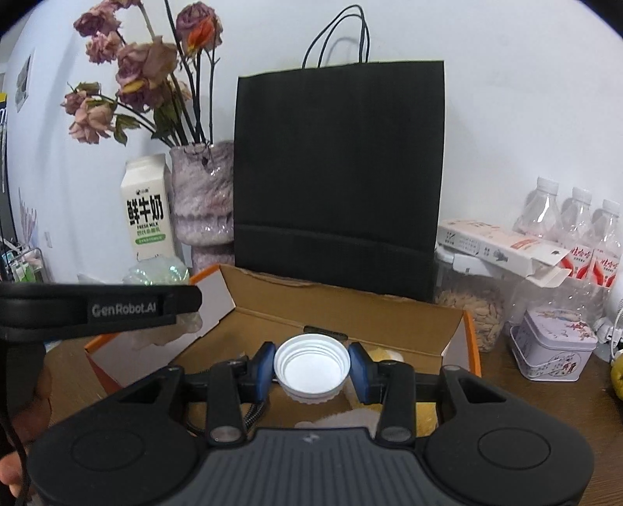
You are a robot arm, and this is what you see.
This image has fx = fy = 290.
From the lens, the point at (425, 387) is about 8.8 centimeters away.
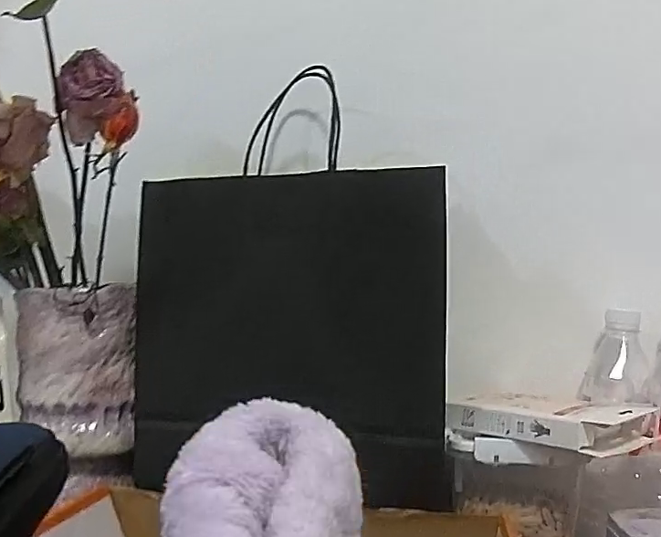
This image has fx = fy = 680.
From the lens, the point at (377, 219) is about 50.3 centimeters away.
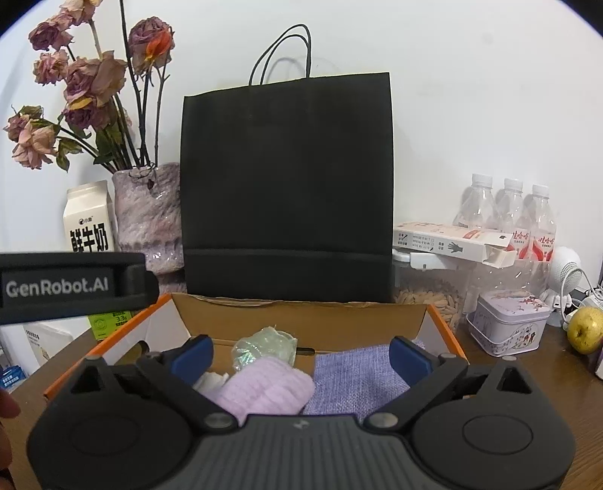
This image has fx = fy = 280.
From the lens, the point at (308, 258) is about 31.2 centimeters away.
